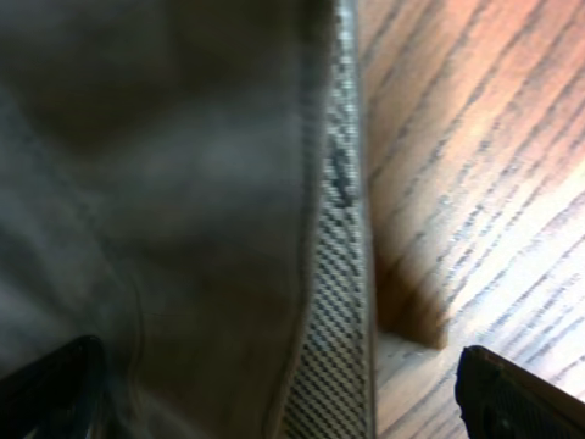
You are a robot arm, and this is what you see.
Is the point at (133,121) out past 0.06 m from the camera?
yes
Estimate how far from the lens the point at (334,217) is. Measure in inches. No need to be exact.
approx. 4 in
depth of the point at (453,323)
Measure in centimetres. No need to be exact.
approx. 11 cm
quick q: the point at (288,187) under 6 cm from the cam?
no
